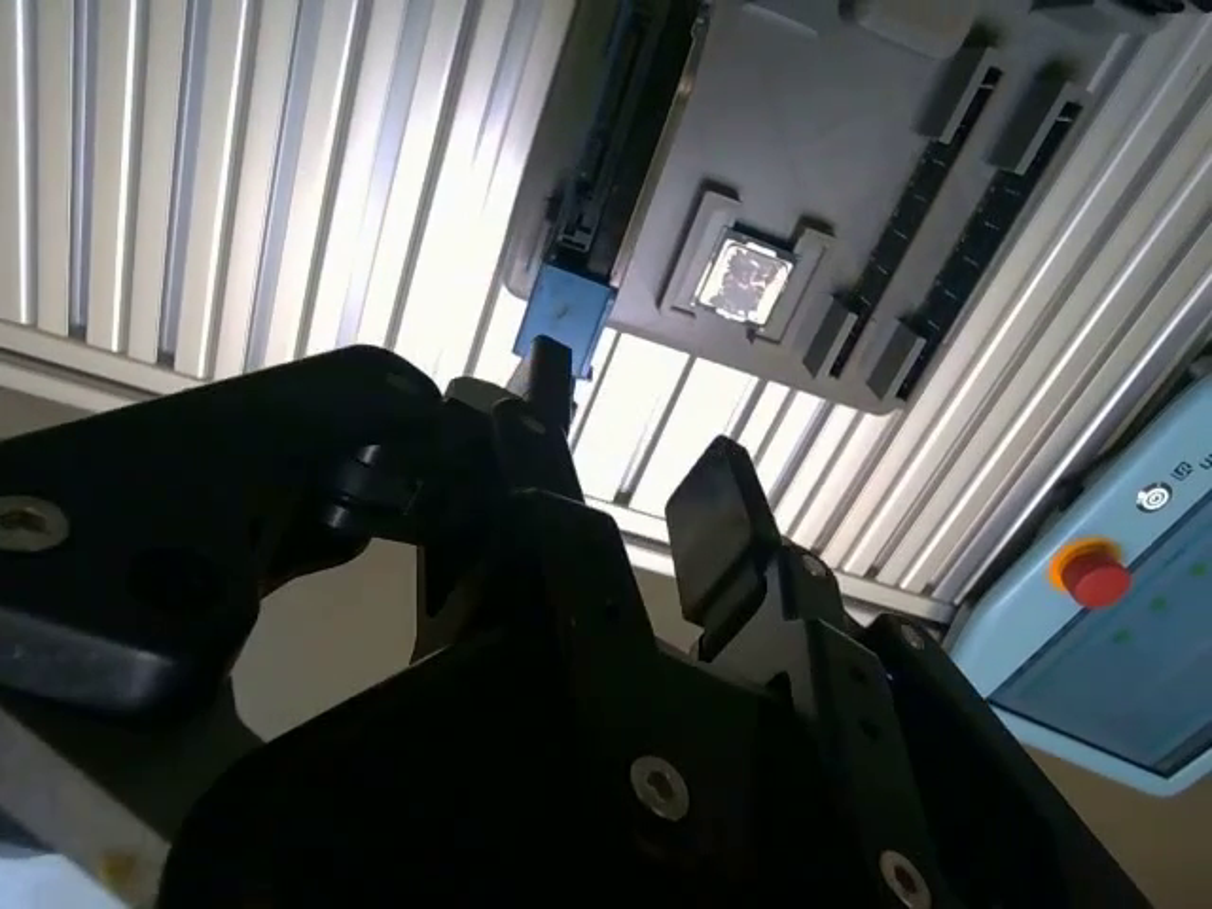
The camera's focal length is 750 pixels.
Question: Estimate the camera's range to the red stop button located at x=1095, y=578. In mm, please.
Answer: 382 mm

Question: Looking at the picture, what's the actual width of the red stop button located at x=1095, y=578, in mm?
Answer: 27 mm

